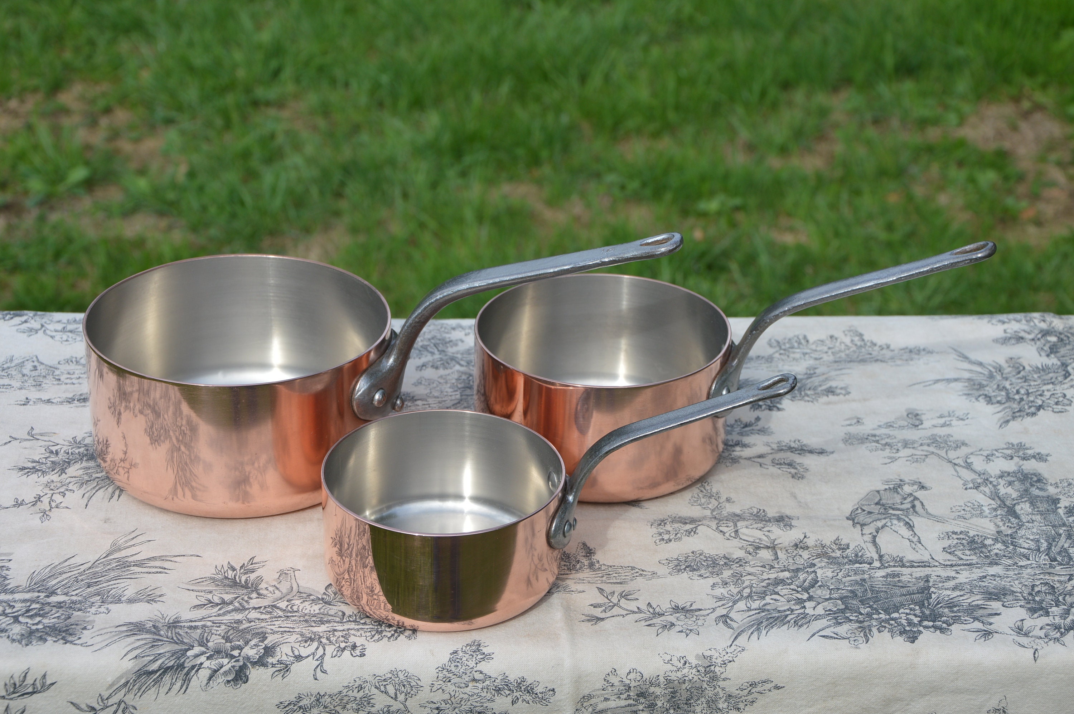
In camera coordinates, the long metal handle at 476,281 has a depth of eighty centimetres.
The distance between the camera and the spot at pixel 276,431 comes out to seventy-nine centimetres.
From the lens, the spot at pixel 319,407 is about eighty centimetres away.
